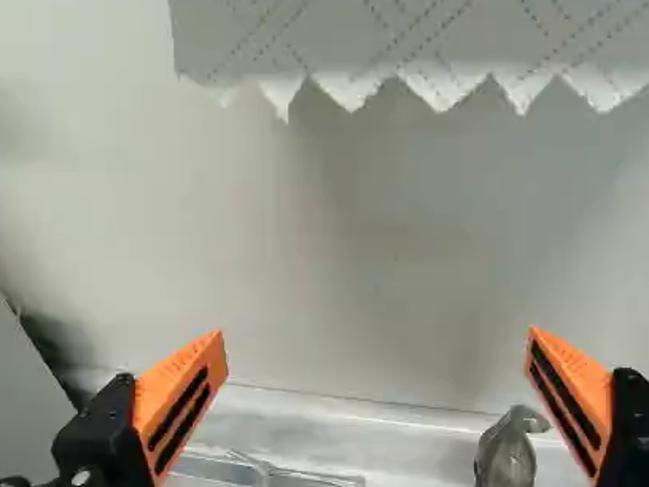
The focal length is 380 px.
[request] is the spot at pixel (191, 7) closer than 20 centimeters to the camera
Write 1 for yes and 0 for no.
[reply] 1
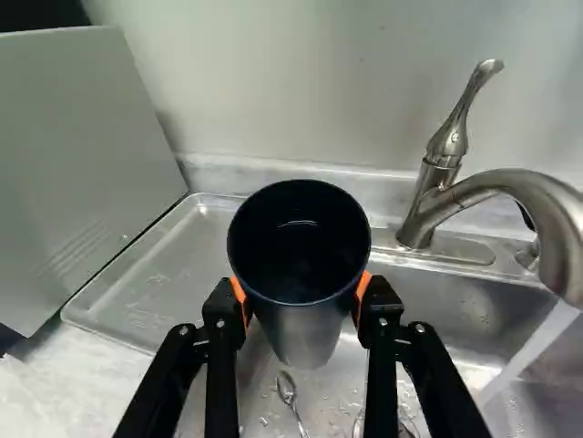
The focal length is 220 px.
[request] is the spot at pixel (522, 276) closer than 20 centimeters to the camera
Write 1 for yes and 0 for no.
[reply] 0
